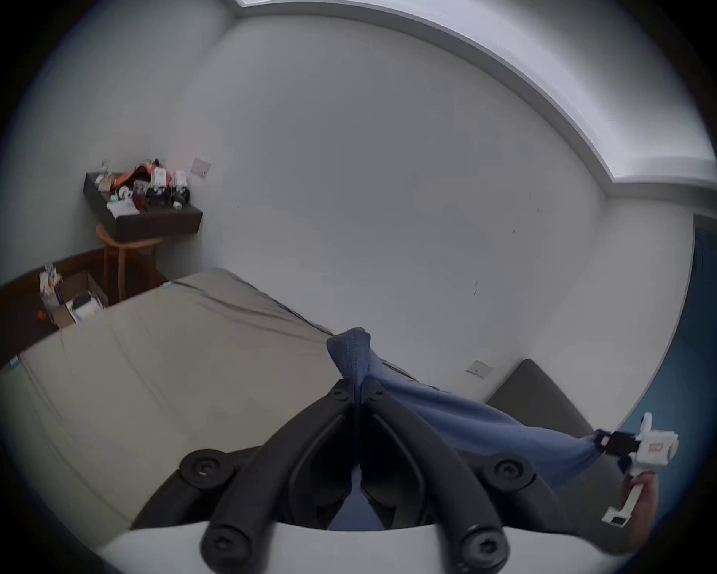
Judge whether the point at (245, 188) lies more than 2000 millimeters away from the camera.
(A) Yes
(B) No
B
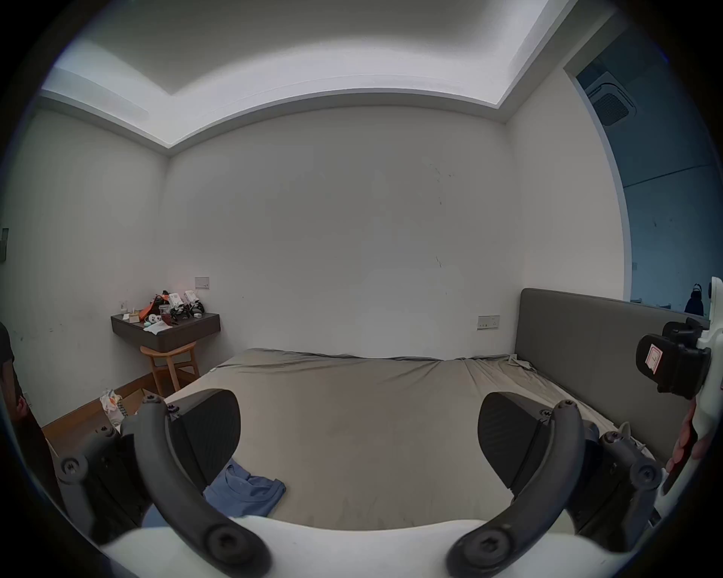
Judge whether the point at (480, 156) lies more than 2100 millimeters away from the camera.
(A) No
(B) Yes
A
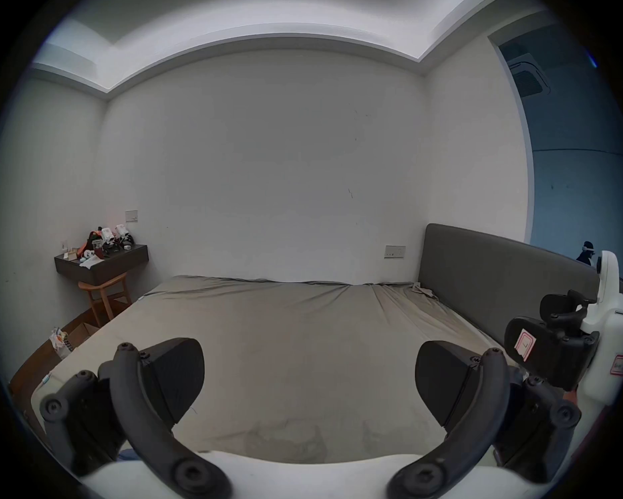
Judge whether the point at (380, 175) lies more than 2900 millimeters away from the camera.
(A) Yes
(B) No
B
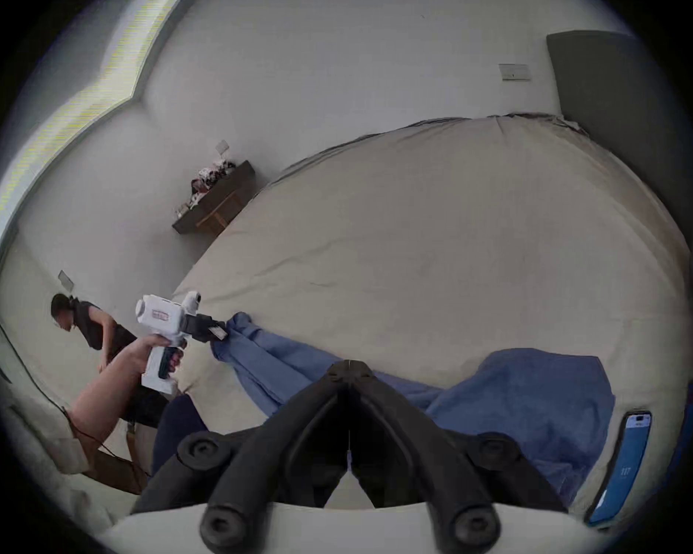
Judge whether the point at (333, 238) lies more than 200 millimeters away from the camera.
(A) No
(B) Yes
B
